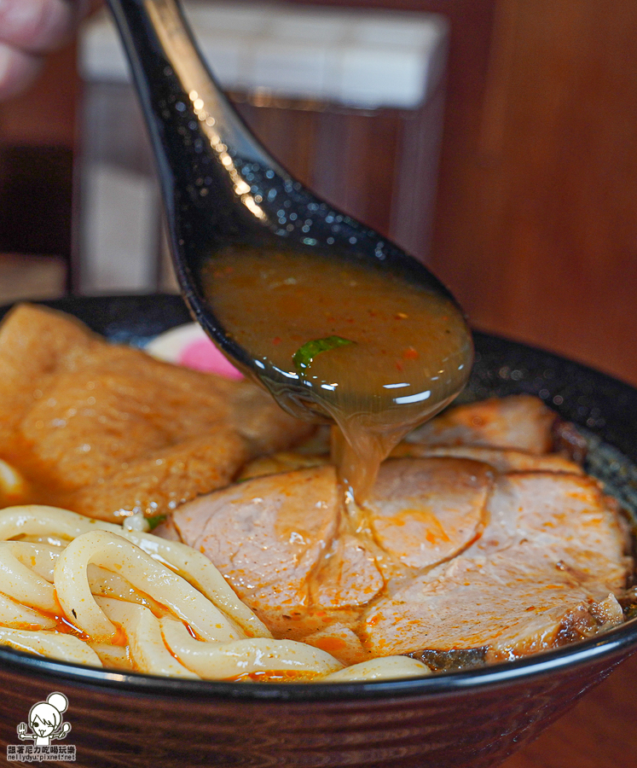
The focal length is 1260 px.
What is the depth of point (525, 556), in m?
0.29
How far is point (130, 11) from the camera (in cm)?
32.1
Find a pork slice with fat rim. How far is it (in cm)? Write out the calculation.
Position in the image: (511, 575)
Endpoints: (373, 652), (613, 516)
Apparent size = √((613 − 373)² + (652 − 516)²) = 276 px
Physical size ≈ 6.2 cm
Distance = focal length × physical size ÷ apparent size = 1260 × 6.2 ÷ 276 = 28.3 cm
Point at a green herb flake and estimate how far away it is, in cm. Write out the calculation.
Position in the image: (315, 350)
Endpoints: (293, 362), (349, 339)
Apparent size = √((349 − 293)² + (362 − 339)²) = 61 px
Physical size ≈ 1.3 cm
Distance = focal length × physical size ÷ apparent size = 1260 × 1.3 ÷ 61 = 26.9 cm
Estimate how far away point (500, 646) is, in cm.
25.4
